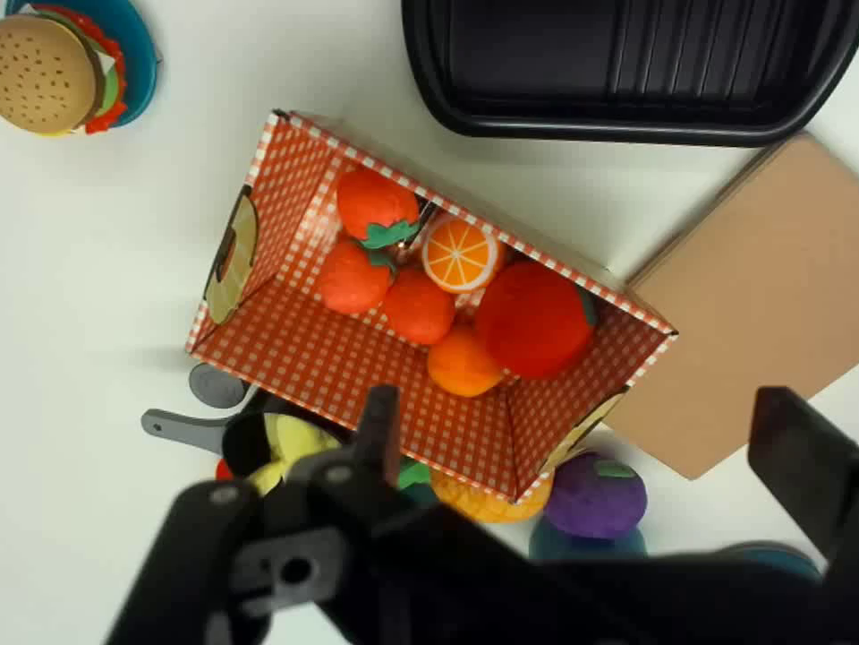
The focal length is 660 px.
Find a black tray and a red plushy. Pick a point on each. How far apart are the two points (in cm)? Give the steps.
Black tray: pixel (533, 53), depth ≈ 41.0 cm
Red plushy: pixel (535, 320), depth ≈ 42.4 cm
Offset in the image plane ≈ 16.6 cm
Depth offset = 42.4 - 41.0 = 1.4 cm
Distance = √(offset in the image plane² + depth offset²) = √(16.6² + 1.4²) = 16.7 cm
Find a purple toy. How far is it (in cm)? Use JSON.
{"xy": [595, 496], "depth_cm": 53.3}
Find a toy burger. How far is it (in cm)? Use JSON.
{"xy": [40, 75], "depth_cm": 38.0}
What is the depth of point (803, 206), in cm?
43.6
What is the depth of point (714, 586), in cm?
9.1
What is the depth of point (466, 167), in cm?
45.2
